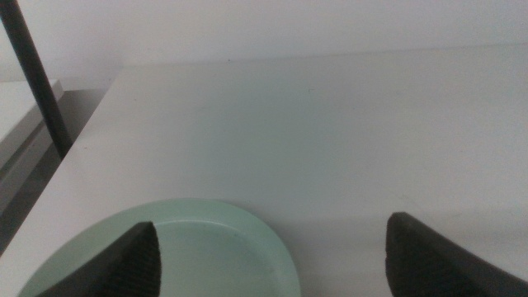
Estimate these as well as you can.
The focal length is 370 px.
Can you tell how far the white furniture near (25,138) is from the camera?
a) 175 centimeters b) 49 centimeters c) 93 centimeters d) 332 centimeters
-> b
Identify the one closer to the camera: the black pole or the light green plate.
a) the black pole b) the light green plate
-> b
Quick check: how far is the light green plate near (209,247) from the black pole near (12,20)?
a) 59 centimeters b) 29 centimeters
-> b
